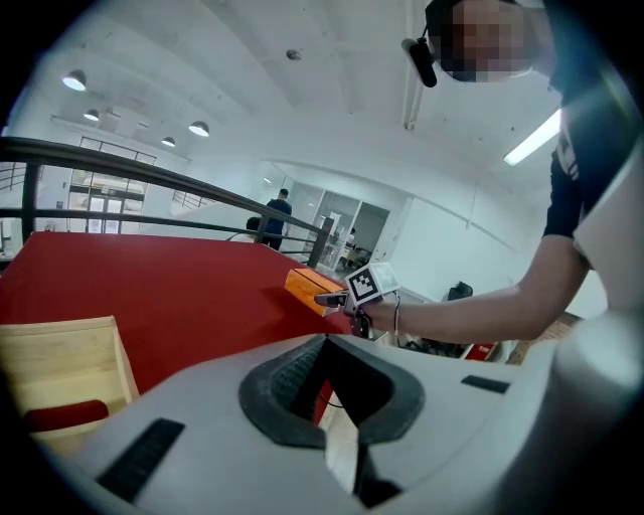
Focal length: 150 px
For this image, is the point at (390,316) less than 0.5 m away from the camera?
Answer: Yes
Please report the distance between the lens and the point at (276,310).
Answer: 0.39 m
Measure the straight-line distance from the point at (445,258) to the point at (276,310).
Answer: 2.73 m
